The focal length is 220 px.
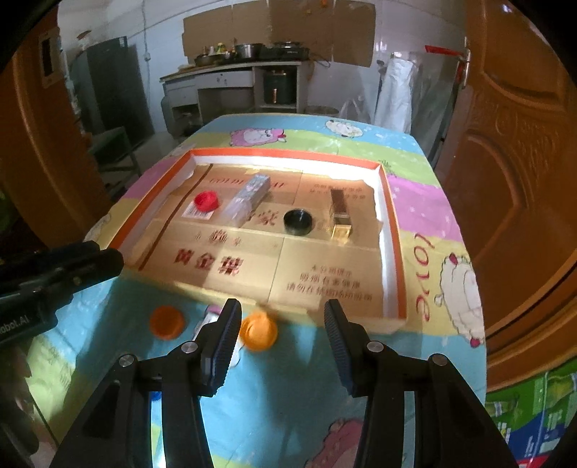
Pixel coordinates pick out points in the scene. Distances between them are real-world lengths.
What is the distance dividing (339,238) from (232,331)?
0.16 m

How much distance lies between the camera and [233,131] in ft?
1.46

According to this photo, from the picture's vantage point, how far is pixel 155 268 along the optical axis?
21.1 cm

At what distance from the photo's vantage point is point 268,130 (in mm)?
421

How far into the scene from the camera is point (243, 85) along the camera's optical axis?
1293mm

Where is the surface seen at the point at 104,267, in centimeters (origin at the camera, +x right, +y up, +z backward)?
(-11.2, -1.3, -10.5)

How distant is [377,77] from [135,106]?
2.59 m

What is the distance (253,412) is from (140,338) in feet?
0.40

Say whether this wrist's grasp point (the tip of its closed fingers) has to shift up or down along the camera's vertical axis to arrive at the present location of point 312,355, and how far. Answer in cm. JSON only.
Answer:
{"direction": "down", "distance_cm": 4.8}

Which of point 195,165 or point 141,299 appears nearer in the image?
point 141,299

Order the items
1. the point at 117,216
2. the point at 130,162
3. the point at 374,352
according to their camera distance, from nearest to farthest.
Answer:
the point at 374,352
the point at 117,216
the point at 130,162

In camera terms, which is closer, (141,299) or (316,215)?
(141,299)

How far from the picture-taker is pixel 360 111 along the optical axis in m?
1.06

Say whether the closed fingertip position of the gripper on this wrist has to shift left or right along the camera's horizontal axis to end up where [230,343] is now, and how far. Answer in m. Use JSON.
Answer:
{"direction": "left", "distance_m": 0.025}

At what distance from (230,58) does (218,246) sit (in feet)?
5.54

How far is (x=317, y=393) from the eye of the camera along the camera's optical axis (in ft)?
0.46

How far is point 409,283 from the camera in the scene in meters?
0.20

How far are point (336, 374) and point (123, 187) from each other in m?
1.81

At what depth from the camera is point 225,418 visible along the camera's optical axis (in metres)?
0.12

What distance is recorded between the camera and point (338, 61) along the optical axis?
133.2 centimetres

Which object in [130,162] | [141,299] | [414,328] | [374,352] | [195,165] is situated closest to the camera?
[374,352]

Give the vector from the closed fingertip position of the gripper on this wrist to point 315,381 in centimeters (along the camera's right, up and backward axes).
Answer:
(2.2, -6.5, -1.5)

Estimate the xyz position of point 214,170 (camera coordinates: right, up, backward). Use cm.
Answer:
(-11.0, 11.9, -32.3)

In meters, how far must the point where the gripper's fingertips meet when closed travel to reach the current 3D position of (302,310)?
0.03

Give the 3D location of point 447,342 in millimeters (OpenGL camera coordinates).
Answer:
(152, -90, -153)

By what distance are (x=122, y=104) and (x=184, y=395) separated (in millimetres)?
2918

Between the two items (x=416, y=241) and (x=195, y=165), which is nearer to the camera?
(x=416, y=241)
